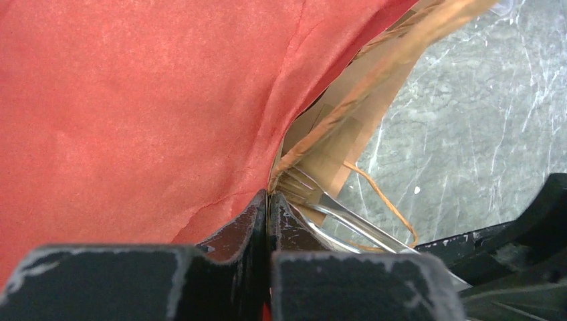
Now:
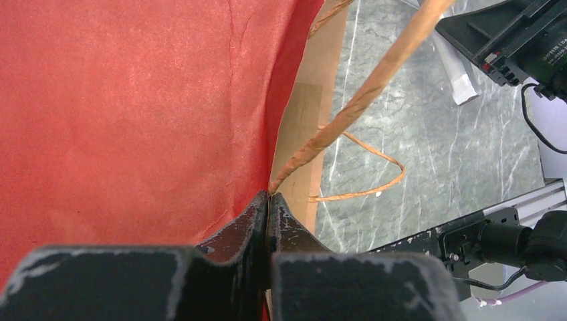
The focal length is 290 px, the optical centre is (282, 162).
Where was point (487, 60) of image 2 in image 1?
moved
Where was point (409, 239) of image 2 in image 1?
[445, 241]
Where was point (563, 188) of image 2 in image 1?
out of view
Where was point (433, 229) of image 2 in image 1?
[470, 233]
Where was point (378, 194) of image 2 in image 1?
[416, 191]
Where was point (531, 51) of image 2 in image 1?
moved
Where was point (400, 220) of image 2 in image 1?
[437, 220]
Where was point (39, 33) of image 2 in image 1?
out of view
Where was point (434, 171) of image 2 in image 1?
[476, 173]
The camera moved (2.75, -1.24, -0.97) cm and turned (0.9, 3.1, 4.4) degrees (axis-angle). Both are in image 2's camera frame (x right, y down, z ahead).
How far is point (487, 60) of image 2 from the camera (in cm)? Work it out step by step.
In image 1: it moved, so can't triangulate
Depth by eye ≈ 29.5 cm
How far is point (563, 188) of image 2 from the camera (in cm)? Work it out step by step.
In image 1: out of view, so can't triangulate
Depth by eye ≈ 59.5 cm
